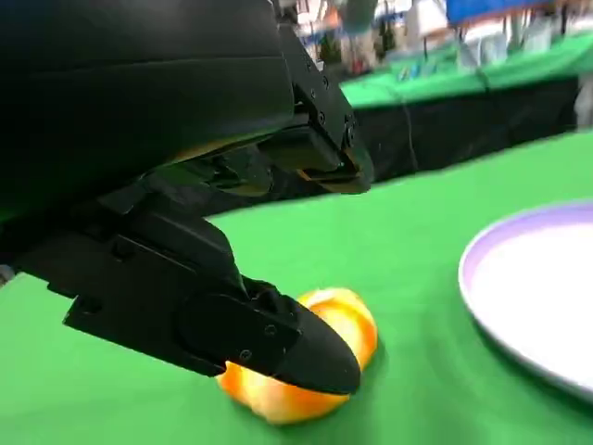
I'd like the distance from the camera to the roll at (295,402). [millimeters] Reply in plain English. About 192mm.
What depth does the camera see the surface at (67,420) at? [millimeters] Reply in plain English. Roughly 259mm.
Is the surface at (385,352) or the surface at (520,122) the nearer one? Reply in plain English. Looks like the surface at (385,352).
